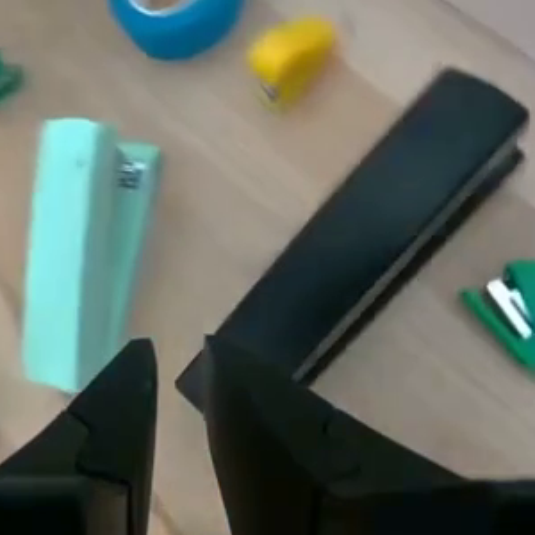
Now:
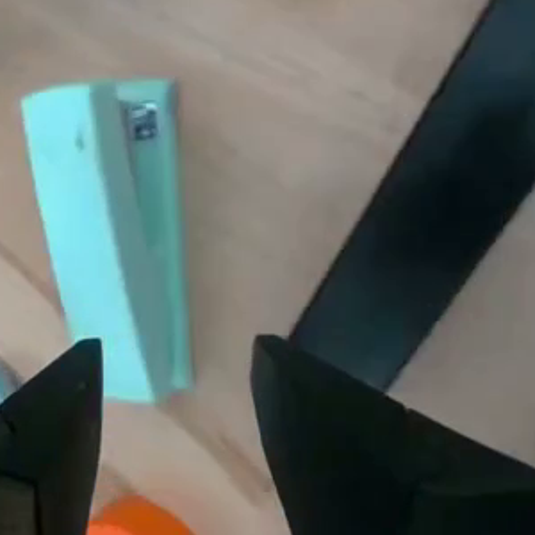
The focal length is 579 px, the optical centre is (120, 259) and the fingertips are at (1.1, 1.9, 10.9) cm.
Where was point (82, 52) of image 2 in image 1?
[98, 112]
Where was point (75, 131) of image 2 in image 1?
[79, 152]
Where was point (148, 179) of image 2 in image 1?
[122, 216]
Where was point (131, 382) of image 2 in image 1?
[60, 374]
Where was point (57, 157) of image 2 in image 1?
[60, 167]
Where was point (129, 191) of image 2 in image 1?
[106, 217]
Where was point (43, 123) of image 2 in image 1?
[56, 140]
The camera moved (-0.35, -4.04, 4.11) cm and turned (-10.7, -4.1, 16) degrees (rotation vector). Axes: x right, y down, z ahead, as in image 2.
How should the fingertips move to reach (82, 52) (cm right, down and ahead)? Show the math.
Same point in image 1: (98, 112)
Lens distortion: small
With the camera's turn undone = (98, 112) rotated by (10.7, 4.1, -16) degrees = (81, -1)
Disparity in y = -1 − 52 = -53 px
Pixels from centre = -1 − 259 = -260 px
Depth = (focal length × move down − pixels from centre × move ahead) / disparity = (579 × (-4.04) − (-260) × 4.11) / (-53) = (-2339.16 − (-1068.6)) / (-53) = -1270.56 / (-53) = 24.0 cm
Right of the camera = (x − centre x) × depth / focal length = (82 − 120) × 24.0 / 579 = -1.6 cm
Down from the camera = (y − centre y) × depth / focal length = (52 − 259) × 24.0 / 579 = -8.6 cm
From the fingertips = (right, down, depth) − fingertips = (-1.6, -8.6, 24.0) − (1.1, 1.9, 10.9) = (-2.7, -10.5, 13.1) cm
Between the fingers? no
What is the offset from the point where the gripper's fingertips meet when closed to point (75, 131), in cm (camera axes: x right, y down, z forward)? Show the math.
Same point in image 1: (79, 152)
Lens distortion: small
With the camera's turn undone = (79, 152) rotated by (10.7, 4.1, -16) degrees = (74, 48)
Disparity in y = 48 − 131 = -83 px
Pixels from centre = 48 − 259 = -211 px
Depth = (focal length × move down − pixels from centre × move ahead) / disparity = (579 × (-4.04) − (-211) × 4.11) / (-83) = (-2339.16 − (-867.21)) / (-83) = -1471.95 / (-83) = 17.7 cm
Right of the camera = (x − centre x) × depth / focal length = (75 − 120) × 17.7 / 579 = -1.4 cm
Down from the camera = (y − centre y) × depth / focal length = (131 − 259) × 17.7 / 579 = -3.9 cm
From the fingertips = (right, down, depth) − fingertips = (-1.4, -3.9, 17.7) − (1.1, 1.9, 10.9) = (-2.5, -5.8, 6.8) cm
Between the fingers? no
